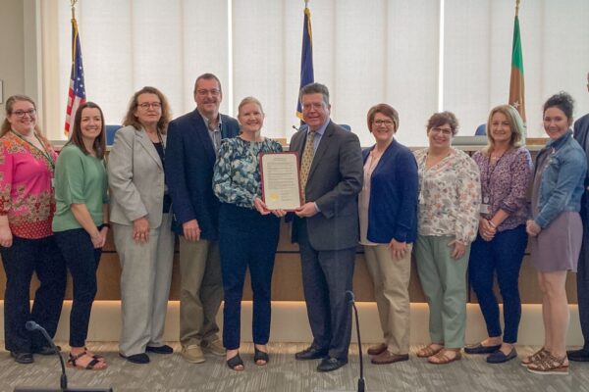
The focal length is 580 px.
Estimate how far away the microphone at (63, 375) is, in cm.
183.6
